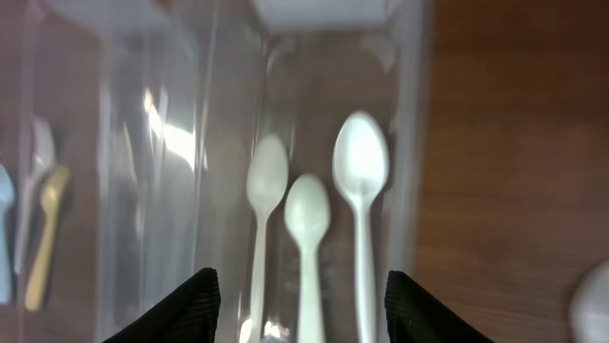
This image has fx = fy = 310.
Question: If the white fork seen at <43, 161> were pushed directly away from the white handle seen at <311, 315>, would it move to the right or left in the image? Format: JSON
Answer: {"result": "left"}

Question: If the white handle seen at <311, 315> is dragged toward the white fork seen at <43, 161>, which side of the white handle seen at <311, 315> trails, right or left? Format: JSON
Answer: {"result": "right"}

